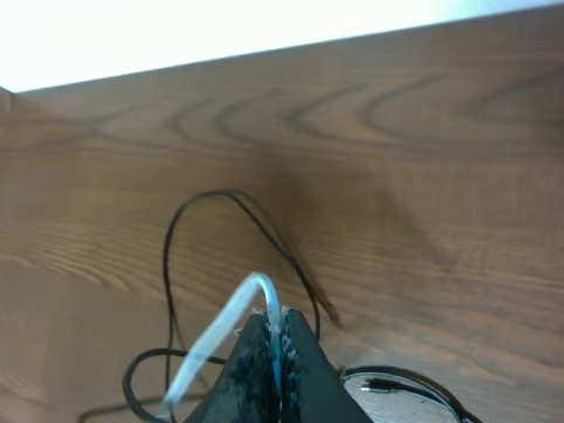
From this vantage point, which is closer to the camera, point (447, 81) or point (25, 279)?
point (447, 81)

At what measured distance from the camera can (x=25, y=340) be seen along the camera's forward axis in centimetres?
59.5

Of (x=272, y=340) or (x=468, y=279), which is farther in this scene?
(x=468, y=279)

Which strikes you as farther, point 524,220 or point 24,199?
point 24,199

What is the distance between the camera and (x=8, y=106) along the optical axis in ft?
2.67

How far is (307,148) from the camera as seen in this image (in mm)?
455

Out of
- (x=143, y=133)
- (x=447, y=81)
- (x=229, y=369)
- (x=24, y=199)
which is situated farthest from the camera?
(x=24, y=199)

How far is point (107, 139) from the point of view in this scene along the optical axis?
2.058 feet

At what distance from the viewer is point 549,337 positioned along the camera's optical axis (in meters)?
0.31

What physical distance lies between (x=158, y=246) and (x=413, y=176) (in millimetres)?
339

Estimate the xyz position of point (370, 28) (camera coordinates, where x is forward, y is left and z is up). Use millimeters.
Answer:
(446, -103, 213)

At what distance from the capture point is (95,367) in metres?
0.51

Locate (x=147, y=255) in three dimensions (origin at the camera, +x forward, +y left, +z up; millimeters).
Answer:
(524, 187, -61)

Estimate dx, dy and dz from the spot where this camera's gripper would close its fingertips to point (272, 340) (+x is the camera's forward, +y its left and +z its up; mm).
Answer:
(-18, -2, 8)

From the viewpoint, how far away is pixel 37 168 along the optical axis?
70.3 centimetres

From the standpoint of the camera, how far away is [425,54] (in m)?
0.42

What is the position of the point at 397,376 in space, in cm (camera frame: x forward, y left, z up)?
(35.2, -10.6, -15.1)

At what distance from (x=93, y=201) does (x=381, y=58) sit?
0.48m

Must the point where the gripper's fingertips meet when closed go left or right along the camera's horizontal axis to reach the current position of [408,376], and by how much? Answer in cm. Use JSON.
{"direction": "right", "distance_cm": 11.8}

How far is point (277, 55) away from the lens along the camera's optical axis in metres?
0.51

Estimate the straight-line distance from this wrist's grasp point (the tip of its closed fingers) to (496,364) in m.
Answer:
0.31

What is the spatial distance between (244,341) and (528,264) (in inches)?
13.18

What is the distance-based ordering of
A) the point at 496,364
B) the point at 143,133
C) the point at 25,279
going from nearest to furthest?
the point at 496,364, the point at 143,133, the point at 25,279

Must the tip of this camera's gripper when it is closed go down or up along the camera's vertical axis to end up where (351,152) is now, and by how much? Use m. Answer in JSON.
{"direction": "up", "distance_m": 0.101}

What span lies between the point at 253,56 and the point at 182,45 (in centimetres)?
10.6

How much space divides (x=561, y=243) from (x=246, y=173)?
330mm

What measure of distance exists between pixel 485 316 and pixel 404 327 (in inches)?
2.71
